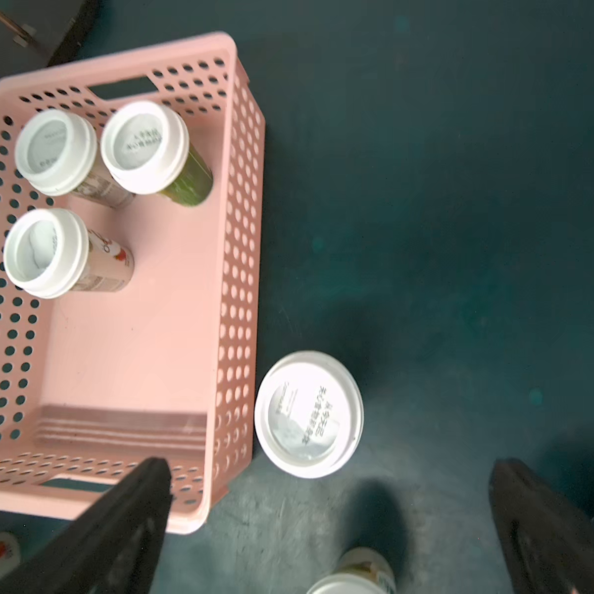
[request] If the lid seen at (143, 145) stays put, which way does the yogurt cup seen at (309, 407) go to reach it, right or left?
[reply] Left
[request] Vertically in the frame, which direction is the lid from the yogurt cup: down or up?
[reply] Up
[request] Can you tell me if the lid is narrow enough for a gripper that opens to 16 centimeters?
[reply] Yes
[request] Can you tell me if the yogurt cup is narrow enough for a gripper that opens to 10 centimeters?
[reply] Yes
